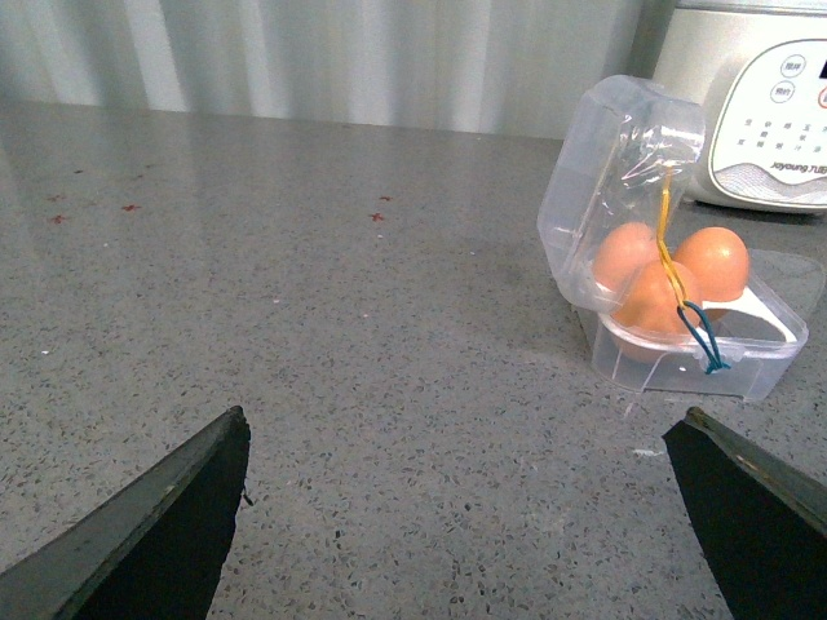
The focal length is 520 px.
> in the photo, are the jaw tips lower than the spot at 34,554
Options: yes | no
no
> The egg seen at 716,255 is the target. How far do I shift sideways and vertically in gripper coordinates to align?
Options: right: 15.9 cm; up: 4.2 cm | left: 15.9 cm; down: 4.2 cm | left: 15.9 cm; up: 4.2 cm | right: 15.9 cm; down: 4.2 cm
right: 15.9 cm; down: 4.2 cm
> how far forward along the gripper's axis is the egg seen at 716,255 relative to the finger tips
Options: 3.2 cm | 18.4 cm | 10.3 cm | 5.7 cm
18.4 cm
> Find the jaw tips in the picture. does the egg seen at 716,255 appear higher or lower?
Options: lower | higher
higher
